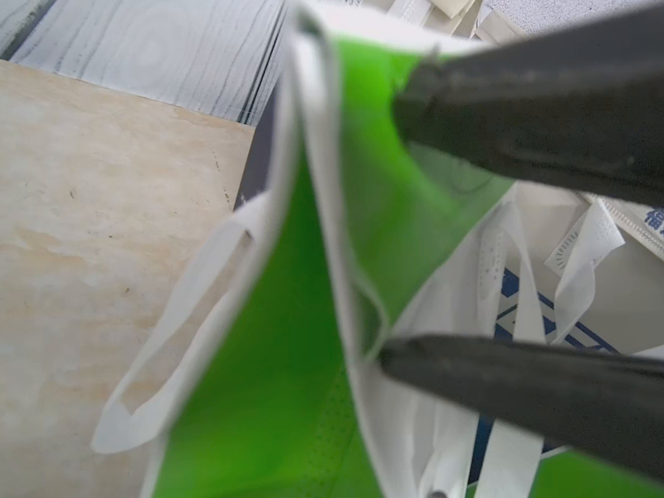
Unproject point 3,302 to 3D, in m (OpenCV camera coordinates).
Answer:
(-0.195, 0.033, 0.275)

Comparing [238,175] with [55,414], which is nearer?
[55,414]

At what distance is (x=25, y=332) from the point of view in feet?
0.875

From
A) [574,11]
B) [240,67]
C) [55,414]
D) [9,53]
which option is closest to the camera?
[55,414]

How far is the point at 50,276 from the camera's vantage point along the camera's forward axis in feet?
0.978

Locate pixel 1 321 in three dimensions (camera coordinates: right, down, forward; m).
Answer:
(-0.191, 0.043, 0.268)

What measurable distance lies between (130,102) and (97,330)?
0.278 m

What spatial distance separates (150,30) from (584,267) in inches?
19.08

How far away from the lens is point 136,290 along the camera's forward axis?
0.311m

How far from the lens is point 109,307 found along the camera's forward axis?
29.5cm

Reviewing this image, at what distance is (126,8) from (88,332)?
0.329m

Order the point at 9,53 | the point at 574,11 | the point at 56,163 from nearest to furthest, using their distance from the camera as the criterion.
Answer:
the point at 56,163 → the point at 9,53 → the point at 574,11

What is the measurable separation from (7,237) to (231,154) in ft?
0.722

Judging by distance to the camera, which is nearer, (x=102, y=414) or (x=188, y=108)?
(x=102, y=414)

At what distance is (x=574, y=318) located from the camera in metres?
0.184

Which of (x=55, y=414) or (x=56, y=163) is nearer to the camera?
(x=55, y=414)

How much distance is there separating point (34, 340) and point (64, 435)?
62 mm

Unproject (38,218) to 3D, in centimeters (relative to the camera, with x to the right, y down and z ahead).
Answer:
(-20.6, -1.8, 32.8)

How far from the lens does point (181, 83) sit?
507 millimetres

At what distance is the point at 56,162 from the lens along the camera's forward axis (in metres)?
0.371

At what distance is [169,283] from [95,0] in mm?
292

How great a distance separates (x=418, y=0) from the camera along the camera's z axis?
0.777 feet

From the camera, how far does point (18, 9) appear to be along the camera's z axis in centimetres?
43.2
